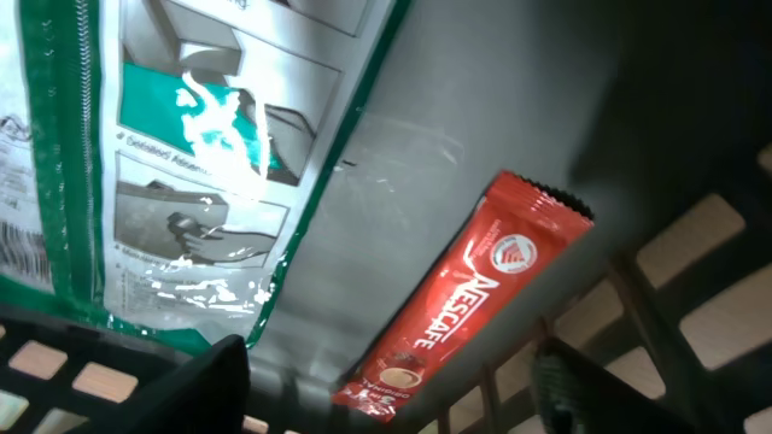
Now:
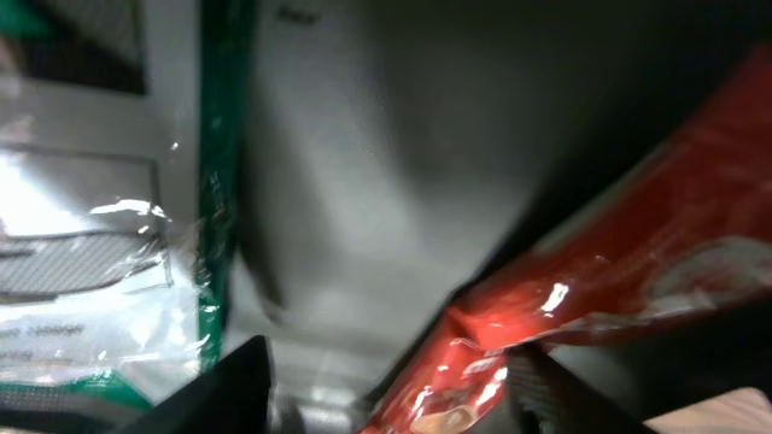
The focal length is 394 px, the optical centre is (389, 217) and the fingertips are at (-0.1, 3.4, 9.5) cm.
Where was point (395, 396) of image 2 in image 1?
[371, 357]
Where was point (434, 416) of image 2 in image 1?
[396, 370]
